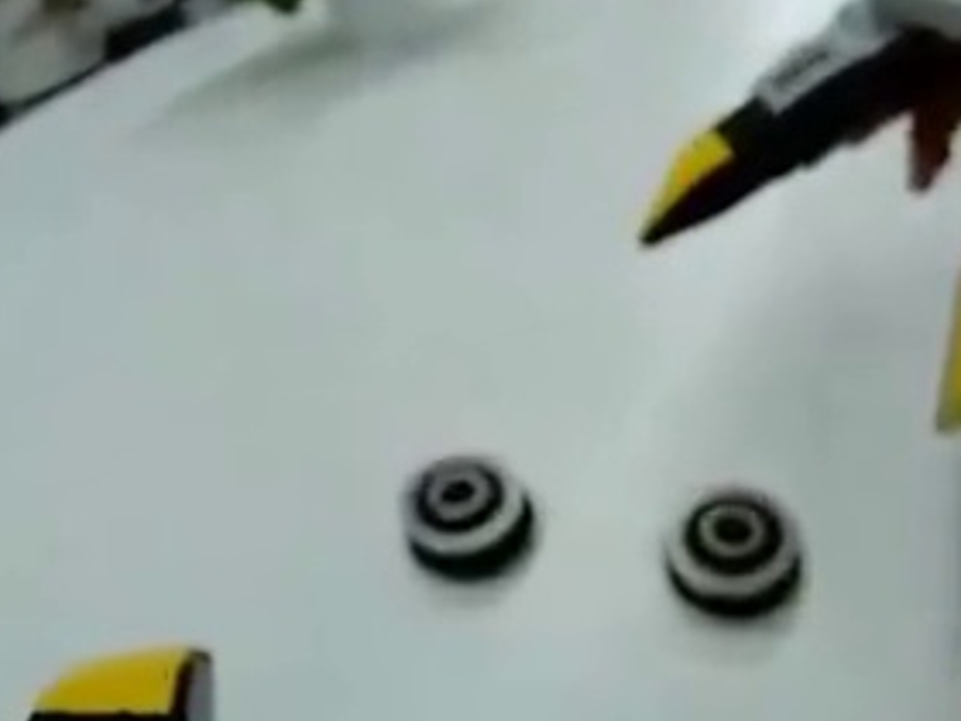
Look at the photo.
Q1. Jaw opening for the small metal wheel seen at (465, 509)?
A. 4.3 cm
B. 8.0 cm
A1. A

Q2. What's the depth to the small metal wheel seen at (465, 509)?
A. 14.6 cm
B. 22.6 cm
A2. B

